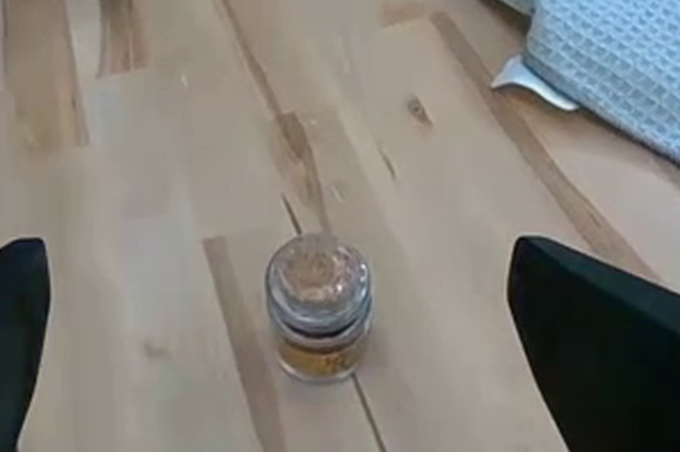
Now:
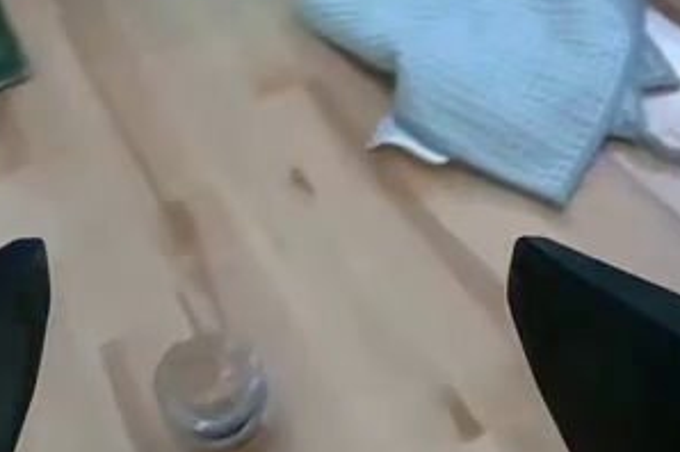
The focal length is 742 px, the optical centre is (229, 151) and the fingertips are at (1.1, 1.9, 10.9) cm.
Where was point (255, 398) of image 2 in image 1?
[360, 306]
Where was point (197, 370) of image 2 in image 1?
[308, 266]
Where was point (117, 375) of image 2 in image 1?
[218, 269]
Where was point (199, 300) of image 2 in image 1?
[305, 211]
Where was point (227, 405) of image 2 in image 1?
[330, 307]
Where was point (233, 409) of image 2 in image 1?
[336, 312]
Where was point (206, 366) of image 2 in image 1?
[317, 263]
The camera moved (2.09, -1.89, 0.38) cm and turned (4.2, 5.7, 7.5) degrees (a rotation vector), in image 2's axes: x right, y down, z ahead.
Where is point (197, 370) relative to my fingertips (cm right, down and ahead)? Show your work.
Match in image 1: (308, 266)
Lens distortion: small
Corrected for the turn = (308, 266) rotated by (-4.2, -5.7, -7.5) degrees = (253, 315)
Parallax in x = 253 - 197 = 56 px
Pixels from centre = 253 - 229 = 24 px
Depth = (focal length * move right - pixels from centre * move ahead) / parallax = (742 * 2.09 - 24 * 0.38) / 56 = (1550.78 - 9.12) / 56 = 1541.66 / 56 = 27.5 cm
Right of the camera = (x - centre x) * depth / focal length = (197 - 229) * 27.5 / 742 = -1.2 cm
Down from the camera = (y - centre y) * depth / focal length = (370 - 151) * 27.5 / 742 = 8.1 cm
From the fingertips = (right, down, depth) - fingertips = (-1.2, 8.1, 27.5) - (1.1, 1.9, 10.9) = (-2.3, 6.2, 16.6) cm
Is that point where the fingertips would close? no
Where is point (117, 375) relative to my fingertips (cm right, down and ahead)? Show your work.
Match in image 1: (218, 269)
Lens distortion: small
Corrected for the turn = (218, 269) rotated by (-4.2, -5.7, -7.5) degrees = (163, 332)
Parallax in x = 163 - 117 = 46 px
Pixels from centre = 163 - 229 = -66 px
Depth = (focal length * move right - pixels from centre * move ahead) / parallax = (742 * 2.09 - (-66) * 0.38) / 46 = (1550.78 - (-25.08)) / 46 = 1575.86 / 46 = 34.3 cm
Right of the camera = (x - centre x) * depth / focal length = (117 - 229) * 34.3 / 742 = -5.2 cm
Down from the camera = (y - centre y) * depth / focal length = (375 - 151) * 34.3 / 742 = 10.4 cm
From the fingertips = (right, down, depth) - fingertips = (-5.2, 10.4, 34.3) - (1.1, 1.9, 10.9) = (-6.3, 8.5, 23.4) cm
Is that point where the fingertips would close? no
